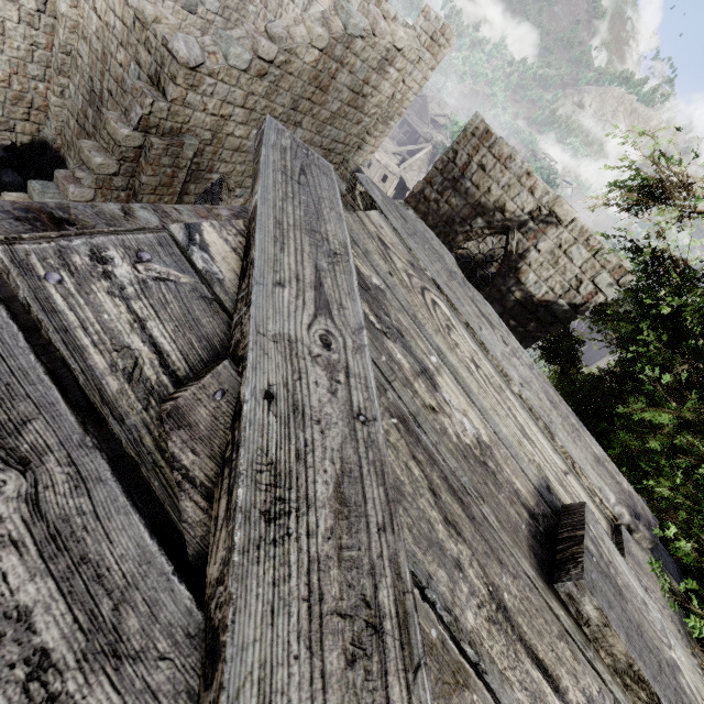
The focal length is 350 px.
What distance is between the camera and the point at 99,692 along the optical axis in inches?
26.8

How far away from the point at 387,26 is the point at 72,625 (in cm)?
1628

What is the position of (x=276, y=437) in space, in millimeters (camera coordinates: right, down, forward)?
(-230, 260, 1073)

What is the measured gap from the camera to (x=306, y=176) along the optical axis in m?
2.21

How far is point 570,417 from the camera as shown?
2988mm

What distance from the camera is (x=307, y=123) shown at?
1328cm

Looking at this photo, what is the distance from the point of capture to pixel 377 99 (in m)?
14.6

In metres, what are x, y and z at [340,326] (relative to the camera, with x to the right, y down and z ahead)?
(-0.05, -0.11, 1.56)

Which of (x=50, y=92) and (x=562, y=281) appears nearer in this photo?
(x=562, y=281)

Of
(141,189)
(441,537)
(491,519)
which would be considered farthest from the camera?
(141,189)

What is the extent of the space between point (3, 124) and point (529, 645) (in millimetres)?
18011

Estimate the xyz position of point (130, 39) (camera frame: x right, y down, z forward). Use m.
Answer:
(-5.97, -8.43, 9.48)

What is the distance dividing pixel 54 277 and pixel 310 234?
1093mm

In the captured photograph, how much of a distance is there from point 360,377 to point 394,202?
7.10 ft

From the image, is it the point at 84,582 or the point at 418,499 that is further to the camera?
the point at 418,499

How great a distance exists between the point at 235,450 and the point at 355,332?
782 mm

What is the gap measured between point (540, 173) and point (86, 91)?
52.8 meters

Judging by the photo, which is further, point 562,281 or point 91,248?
point 562,281

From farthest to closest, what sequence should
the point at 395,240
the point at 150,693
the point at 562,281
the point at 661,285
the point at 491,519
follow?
1. the point at 562,281
2. the point at 661,285
3. the point at 395,240
4. the point at 491,519
5. the point at 150,693

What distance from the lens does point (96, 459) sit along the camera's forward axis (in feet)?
2.87

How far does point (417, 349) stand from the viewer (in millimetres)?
2156

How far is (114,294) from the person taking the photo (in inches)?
46.3

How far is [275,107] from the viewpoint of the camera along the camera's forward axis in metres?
11.7
